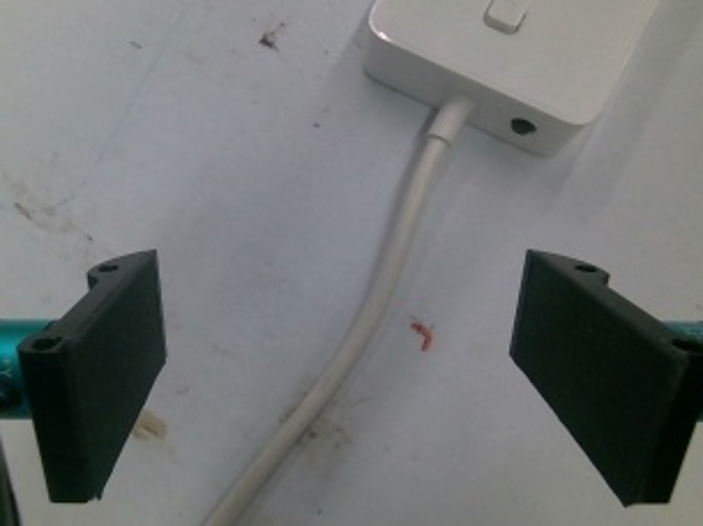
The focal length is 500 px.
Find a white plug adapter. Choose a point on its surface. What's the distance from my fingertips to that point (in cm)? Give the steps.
Where the fingertips would meet: pixel (340, 305), depth ≈ 11.2 cm
White plug adapter: pixel (531, 56), depth ≈ 16.8 cm
Forward = object depth - fingertip depth = 16.8 - 11.2 = 5.6 cm
Right of the fingertips ≈ 7.0 cm
Down from the fingertips ≈ -8.1 cm
Total distance = sqrt(forward^2 + right^2 + down^2) = sqrt(5.6^2 + 7.0^2 + (-8.1)^2) = 12.1 cm
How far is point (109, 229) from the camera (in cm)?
20.7
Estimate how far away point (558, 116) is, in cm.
16.5
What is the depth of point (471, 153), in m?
0.196
